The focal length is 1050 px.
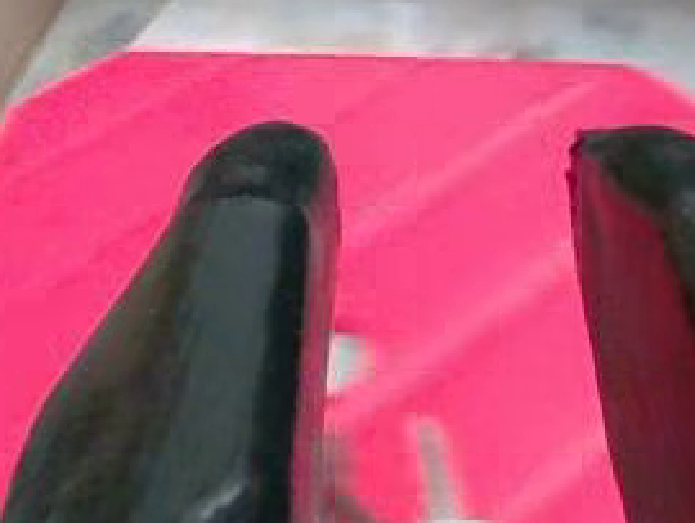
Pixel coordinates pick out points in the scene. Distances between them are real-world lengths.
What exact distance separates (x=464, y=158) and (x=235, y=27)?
2.621 ft

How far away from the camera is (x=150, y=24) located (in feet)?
3.625

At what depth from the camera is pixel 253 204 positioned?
2.99 inches

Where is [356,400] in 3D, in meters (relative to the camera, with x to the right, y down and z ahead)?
(0.003, 0.037, 0.284)

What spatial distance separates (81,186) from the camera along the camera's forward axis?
13.62 inches

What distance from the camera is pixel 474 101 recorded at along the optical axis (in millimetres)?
351

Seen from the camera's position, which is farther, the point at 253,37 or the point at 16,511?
the point at 253,37

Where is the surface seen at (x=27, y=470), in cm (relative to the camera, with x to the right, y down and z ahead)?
(-1.9, 1.2, 6.6)

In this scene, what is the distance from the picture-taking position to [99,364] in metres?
0.067

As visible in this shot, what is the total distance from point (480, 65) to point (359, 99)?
0.148 feet

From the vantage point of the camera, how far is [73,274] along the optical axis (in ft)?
1.055

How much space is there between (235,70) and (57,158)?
0.069 metres

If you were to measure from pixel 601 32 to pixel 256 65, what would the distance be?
725 mm

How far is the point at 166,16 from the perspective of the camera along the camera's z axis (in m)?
1.112

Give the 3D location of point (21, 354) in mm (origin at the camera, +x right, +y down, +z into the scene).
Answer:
(-92, 25, 305)

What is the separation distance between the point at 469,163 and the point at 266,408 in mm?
277

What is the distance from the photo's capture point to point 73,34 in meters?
1.109

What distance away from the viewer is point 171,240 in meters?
0.075

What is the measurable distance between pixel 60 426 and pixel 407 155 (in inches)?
10.97
